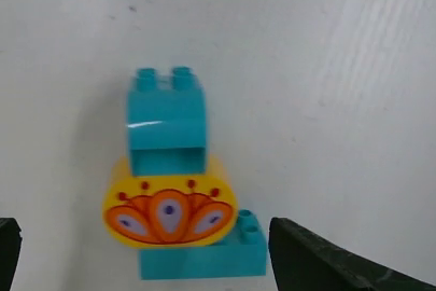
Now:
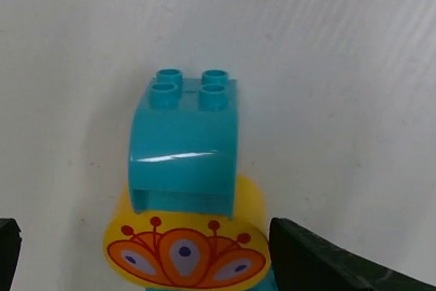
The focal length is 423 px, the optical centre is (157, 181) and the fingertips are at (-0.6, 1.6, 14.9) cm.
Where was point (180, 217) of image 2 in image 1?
[164, 179]
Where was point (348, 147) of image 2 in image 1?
[285, 127]
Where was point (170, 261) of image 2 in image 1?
[158, 220]
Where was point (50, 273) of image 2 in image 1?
[45, 261]
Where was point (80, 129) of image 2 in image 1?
[69, 127]
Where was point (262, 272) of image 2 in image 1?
[231, 221]
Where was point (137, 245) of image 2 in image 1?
[130, 208]
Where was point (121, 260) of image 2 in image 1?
[117, 224]
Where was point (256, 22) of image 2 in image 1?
[207, 33]
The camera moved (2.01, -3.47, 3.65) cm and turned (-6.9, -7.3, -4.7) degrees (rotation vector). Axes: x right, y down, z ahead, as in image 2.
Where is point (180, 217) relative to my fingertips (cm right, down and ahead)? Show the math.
Match in image 1: (164, 179)
Lens distortion: small
Corrected for the turn = (164, 179) rotated by (6.9, 7.3, 4.7) degrees = (221, 130)
Disparity in y = 130 - 217 = -87 px
Pixels from centre = 130 - 181 = -51 px
Depth = (focal length · move down - pixels from centre · move ahead) / disparity = (423 · (-3.47) - (-51) · 3.65) / (-87) = (-1467.81 - (-186.15)) / (-87) = -1281.66 / (-87) = 14.7 cm
Right of the camera = (x - centre x) · depth / focal length = (180 - 157) · 14.7 / 423 = 0.8 cm
Down from the camera = (y - centre y) · depth / focal length = (217 - 181) · 14.7 / 423 = 1.3 cm
From the fingertips = (right, down, depth) - fingertips = (0.8, 1.3, 14.7) - (-0.6, 1.6, 14.9) = (1.4, -0.3, -0.2) cm
Between the fingers? yes
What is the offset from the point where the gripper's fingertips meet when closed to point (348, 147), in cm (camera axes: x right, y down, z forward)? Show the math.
Match in image 1: (285, 127)
Lens distortion: small
Corrected for the turn = (285, 127) rotated by (6.9, 7.3, 4.7) degrees = (357, 84)
Disparity in y = 84 - 147 = -63 px
Pixels from centre = 84 - 181 = -97 px
Depth = (focal length · move down - pixels from centre · move ahead) / disparity = (423 · (-3.47) - (-97) · 3.65) / (-63) = (-1467.81 - (-354.05)) / (-63) = -1113.76 / (-63) = 17.7 cm
Right of the camera = (x - centre x) · depth / focal length = (348 - 157) · 17.7 / 423 = 8.0 cm
Down from the camera = (y - centre y) · depth / focal length = (147 - 181) · 17.7 / 423 = -1.4 cm
From the fingertips = (right, down, depth) - fingertips = (8.0, -1.4, 17.7) - (-0.6, 1.6, 14.9) = (8.6, -3.0, 2.8) cm
Between the fingers? no
